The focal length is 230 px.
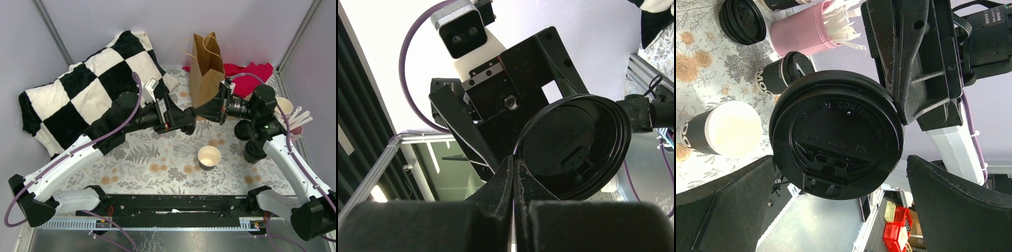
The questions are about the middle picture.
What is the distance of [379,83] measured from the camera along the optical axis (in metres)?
0.874

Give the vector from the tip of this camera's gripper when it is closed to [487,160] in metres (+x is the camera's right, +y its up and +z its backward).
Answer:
(-0.020, -0.009, -0.039)

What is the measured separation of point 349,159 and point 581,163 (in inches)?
103.50

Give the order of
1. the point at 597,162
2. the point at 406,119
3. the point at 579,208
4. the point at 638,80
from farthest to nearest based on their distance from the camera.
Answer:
the point at 406,119
the point at 638,80
the point at 597,162
the point at 579,208

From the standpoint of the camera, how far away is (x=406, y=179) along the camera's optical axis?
2873 mm

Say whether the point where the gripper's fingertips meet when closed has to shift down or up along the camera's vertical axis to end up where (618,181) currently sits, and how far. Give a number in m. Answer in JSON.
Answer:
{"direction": "down", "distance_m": 0.202}

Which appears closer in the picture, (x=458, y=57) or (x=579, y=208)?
(x=579, y=208)

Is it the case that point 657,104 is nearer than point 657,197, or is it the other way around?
point 657,104

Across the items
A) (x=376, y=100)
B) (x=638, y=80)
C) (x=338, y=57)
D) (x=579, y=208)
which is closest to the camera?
(x=579, y=208)

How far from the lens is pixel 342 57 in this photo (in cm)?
217.4

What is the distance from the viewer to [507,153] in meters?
0.240

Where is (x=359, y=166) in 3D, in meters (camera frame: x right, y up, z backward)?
(-1.507, -0.419, -2.374)

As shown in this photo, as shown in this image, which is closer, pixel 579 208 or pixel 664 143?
pixel 579 208

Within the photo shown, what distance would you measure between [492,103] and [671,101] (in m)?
0.500

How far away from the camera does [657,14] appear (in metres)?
0.548

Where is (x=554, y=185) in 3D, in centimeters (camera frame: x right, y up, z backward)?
(3.9, -4.7, -17.9)

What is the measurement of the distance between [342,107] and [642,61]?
2.471 metres

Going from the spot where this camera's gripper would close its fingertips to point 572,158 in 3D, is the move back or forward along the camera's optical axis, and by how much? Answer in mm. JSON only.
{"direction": "forward", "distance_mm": 21}

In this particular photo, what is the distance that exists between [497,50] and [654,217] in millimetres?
231

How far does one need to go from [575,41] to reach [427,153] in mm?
2333

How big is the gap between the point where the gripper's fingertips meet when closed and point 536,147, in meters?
0.017

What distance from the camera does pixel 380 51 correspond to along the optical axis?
2.620ft

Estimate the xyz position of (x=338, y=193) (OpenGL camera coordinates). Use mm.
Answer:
(-1672, -671, -2314)

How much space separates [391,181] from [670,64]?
2890 millimetres

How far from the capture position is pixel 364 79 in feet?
7.608

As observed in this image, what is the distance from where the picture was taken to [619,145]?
0.556ft

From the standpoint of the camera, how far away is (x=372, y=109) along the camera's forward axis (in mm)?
2415
